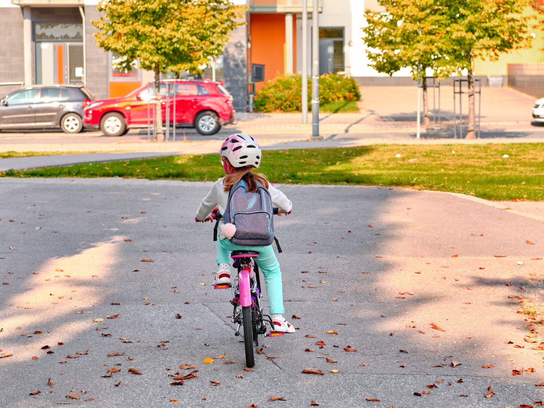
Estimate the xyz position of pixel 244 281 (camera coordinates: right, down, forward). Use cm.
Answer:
(-17, 48, 467)

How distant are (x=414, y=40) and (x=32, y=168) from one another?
11.1 meters

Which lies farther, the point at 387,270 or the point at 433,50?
the point at 433,50

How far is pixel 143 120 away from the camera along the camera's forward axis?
23.1m

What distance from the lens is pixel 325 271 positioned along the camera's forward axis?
732 centimetres

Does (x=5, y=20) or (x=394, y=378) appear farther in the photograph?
(x=5, y=20)

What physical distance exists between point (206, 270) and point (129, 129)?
18304 mm

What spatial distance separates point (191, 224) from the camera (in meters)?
9.62

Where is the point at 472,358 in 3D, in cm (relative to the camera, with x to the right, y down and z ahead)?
(130, 101, 489)

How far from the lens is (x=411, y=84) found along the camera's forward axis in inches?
1652

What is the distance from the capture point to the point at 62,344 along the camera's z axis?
5.14 meters

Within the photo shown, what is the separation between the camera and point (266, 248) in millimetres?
4871

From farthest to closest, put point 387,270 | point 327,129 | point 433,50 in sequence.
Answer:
point 327,129 > point 433,50 > point 387,270

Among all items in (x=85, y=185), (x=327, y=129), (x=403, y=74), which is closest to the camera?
(x=85, y=185)

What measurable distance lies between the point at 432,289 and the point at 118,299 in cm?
273

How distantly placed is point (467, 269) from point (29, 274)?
4.18 metres

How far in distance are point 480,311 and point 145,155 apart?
12.0m

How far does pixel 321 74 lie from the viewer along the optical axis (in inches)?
1635

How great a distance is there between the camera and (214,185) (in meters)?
5.01

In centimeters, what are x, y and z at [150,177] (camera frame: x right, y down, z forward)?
(-223, -48, 1378)

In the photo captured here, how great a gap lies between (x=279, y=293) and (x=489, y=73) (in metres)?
40.9

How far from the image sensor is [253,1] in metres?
36.3

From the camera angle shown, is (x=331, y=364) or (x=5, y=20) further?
(x=5, y=20)
